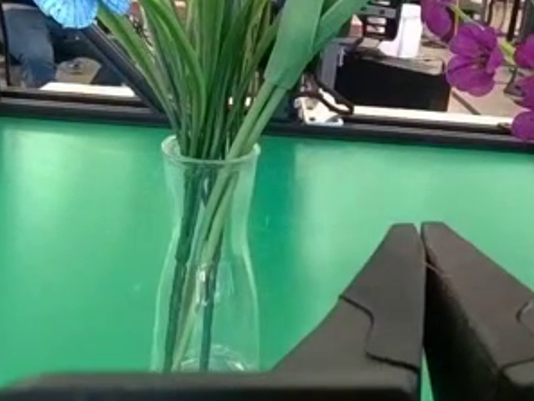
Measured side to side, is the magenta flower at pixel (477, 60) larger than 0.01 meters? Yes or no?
Yes.
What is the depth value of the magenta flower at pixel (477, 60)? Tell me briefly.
The z-distance from the camera to the magenta flower at pixel (477, 60) is 0.249 meters.
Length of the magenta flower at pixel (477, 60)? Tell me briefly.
The object referred to as the magenta flower at pixel (477, 60) is roughly 0.029 meters long.
